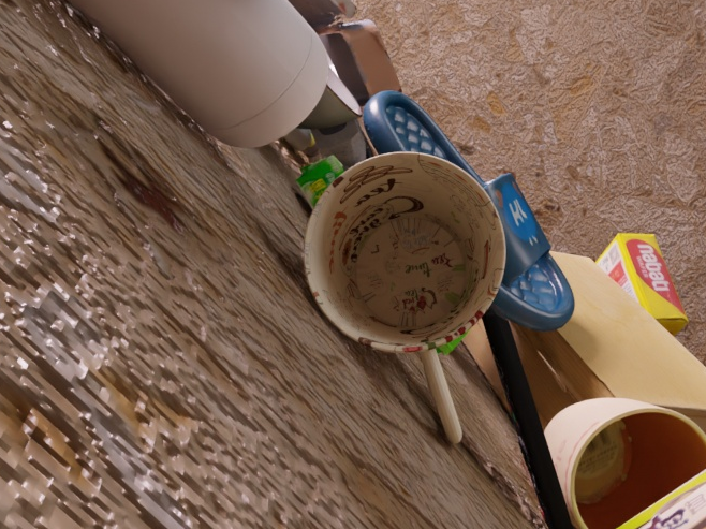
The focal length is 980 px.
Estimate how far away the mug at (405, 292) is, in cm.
43.6
